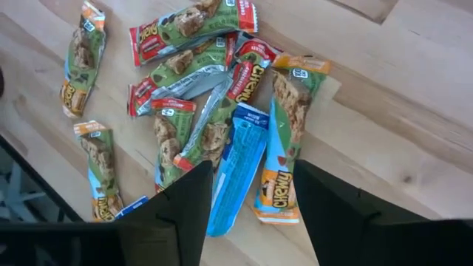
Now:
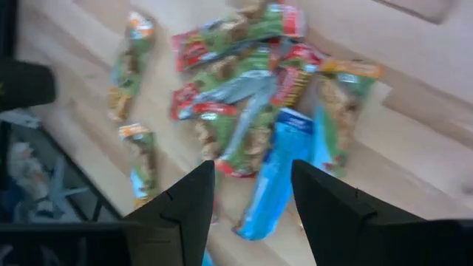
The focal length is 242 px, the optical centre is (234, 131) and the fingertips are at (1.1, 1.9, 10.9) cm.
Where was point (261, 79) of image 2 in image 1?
[218, 74]
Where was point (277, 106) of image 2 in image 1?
[234, 101]
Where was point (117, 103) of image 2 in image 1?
[70, 98]
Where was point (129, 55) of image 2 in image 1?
[82, 47]
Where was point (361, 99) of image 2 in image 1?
[312, 94]
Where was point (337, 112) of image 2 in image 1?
[291, 106]
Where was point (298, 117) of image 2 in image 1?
[255, 112]
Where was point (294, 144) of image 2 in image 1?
[251, 139]
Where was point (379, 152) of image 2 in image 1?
[329, 144]
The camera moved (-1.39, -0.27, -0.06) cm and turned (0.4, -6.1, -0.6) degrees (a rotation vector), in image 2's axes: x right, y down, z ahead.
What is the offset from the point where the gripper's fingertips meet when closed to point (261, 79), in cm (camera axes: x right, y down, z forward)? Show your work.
Same point in image 1: (218, 74)
Lens distortion: small
Corrected for the turn = (218, 74) rotated by (-0.4, 6.1, 0.6) degrees = (244, 76)
Shift in x = 244 - 261 = -17 px
Pixels from centre = 244 - 234 = 10 px
Depth = (focal length * move right - pixels from centre * move ahead) / shift = (242 * (-1.39) - 10 * (-0.06)) / (-17) = (-336.38 - (-0.6)) / (-17) = -335.78 / (-17) = 19.8 cm
Right of the camera = (x - centre x) * depth / focal length = (261 - 234) * 19.8 / 242 = 2.2 cm
Down from the camera = (y - centre y) * depth / focal length = (79 - 131) * 19.8 / 242 = -4.3 cm
From the fingertips = (right, down, depth) - fingertips = (2.2, -4.3, 19.8) - (1.1, 1.9, 10.9) = (1.1, -6.2, 8.9) cm
Between the fingers? no
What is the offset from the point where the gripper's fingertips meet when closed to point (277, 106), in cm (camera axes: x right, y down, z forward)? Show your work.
Same point in image 1: (234, 101)
Lens distortion: small
Corrected for the turn = (234, 101) rotated by (-0.4, 6.1, 0.6) degrees = (260, 103)
Shift in x = 260 - 277 = -17 px
Pixels from centre = 260 - 234 = 26 px
Depth = (focal length * move right - pixels from centre * move ahead) / shift = (242 * (-1.39) - 26 * (-0.06)) / (-17) = (-336.38 - (-1.56)) / (-17) = -334.82 / (-17) = 19.7 cm
Right of the camera = (x - centre x) * depth / focal length = (277 - 234) * 19.7 / 242 = 3.5 cm
Down from the camera = (y - centre y) * depth / focal length = (106 - 131) * 19.7 / 242 = -2.0 cm
From the fingertips = (right, down, depth) - fingertips = (3.5, -2.0, 19.7) - (1.1, 1.9, 10.9) = (2.4, -3.9, 8.8) cm
Between the fingers? no
